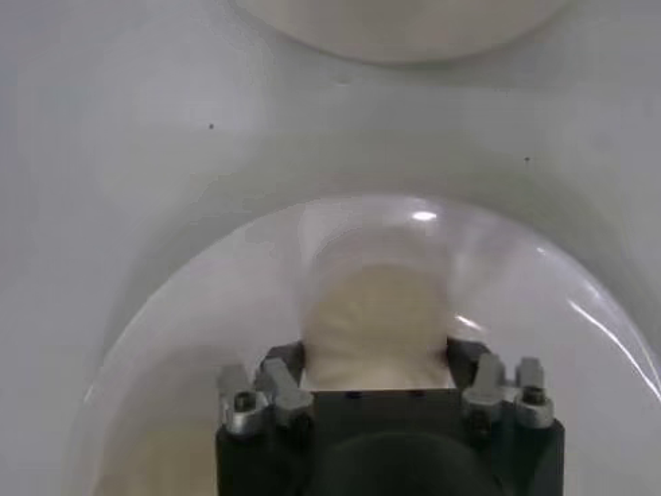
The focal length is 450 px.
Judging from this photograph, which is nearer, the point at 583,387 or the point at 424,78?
the point at 583,387

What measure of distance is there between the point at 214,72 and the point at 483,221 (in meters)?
0.182

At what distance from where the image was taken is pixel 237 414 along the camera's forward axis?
0.144 meters

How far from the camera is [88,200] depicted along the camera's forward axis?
26.9 centimetres

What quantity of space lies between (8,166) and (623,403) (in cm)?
37.1

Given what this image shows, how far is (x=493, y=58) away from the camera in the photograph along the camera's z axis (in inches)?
10.52

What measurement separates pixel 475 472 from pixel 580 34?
0.894 feet

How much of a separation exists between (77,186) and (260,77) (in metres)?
0.125

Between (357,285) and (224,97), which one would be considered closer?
(357,285)

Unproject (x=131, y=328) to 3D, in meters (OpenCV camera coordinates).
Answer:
(-0.099, 0.040, 0.229)

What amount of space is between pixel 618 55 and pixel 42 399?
39.5 centimetres

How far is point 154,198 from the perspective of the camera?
0.267 meters

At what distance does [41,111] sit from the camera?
27.7 centimetres

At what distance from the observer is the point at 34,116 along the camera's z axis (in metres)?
0.277

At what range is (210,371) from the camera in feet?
0.778

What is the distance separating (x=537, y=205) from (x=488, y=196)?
30 mm

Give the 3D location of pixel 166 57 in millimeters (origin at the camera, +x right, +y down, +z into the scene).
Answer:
(-99, -115, 278)

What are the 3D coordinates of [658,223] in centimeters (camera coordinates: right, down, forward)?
(19.6, -1.5, 24.8)

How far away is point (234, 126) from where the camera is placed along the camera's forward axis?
270 millimetres

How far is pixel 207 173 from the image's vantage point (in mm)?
267

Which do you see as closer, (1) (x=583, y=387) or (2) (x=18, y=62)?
(1) (x=583, y=387)
